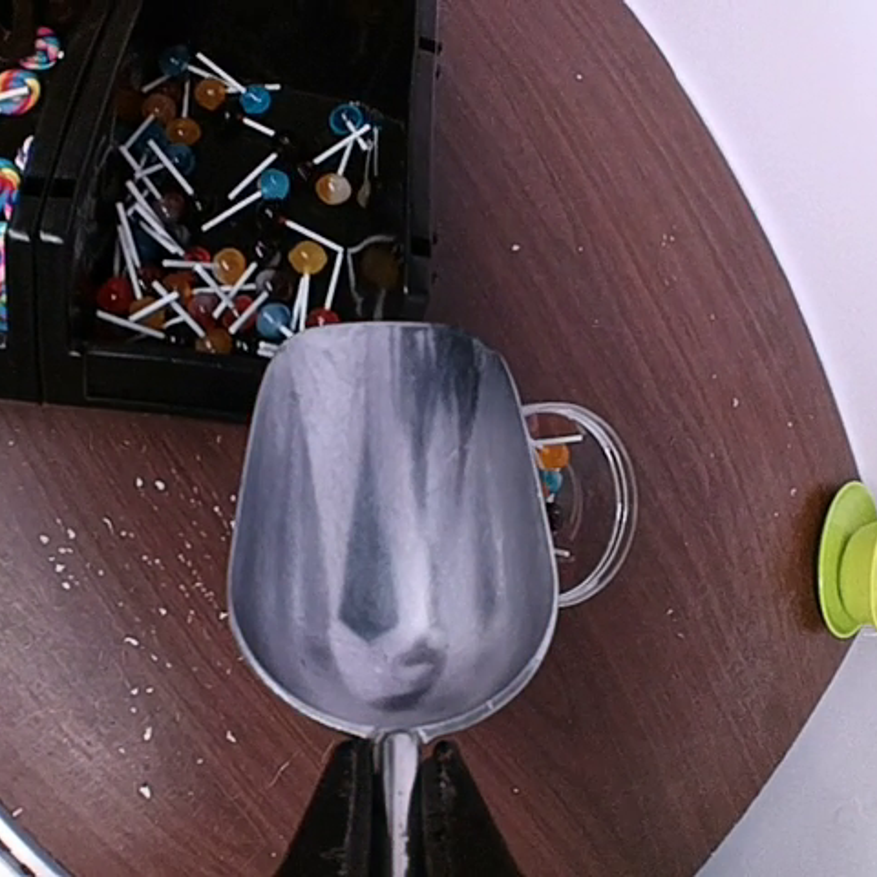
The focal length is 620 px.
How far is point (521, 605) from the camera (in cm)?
10.6
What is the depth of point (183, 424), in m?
0.281
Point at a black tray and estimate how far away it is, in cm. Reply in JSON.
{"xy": [262, 41], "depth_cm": 24.4}
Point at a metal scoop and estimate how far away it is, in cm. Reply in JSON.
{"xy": [391, 580], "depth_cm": 11.1}
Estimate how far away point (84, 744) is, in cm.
24.7
